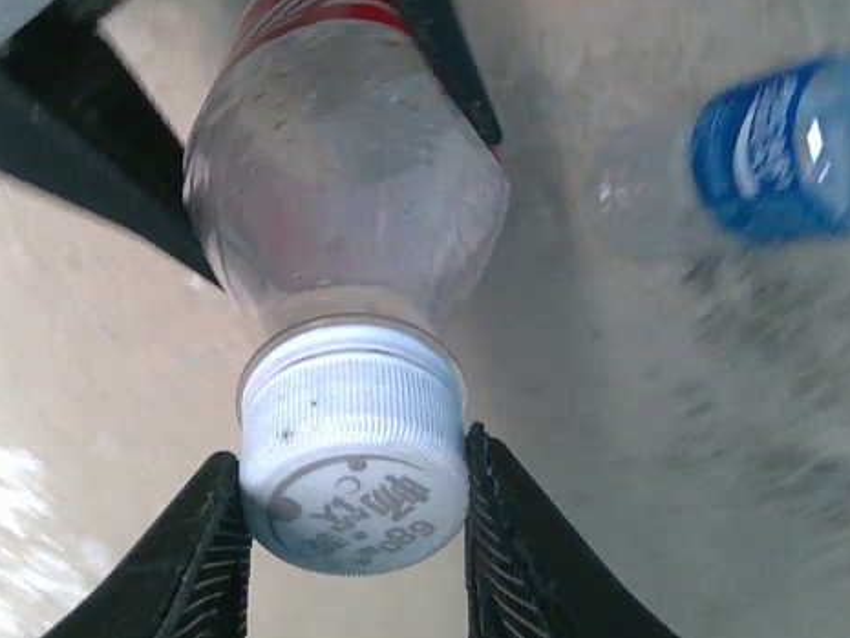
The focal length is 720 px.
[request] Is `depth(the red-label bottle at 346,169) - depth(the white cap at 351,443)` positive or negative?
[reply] positive
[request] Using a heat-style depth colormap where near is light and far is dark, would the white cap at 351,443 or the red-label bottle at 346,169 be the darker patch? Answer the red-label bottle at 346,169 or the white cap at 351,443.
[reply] the red-label bottle
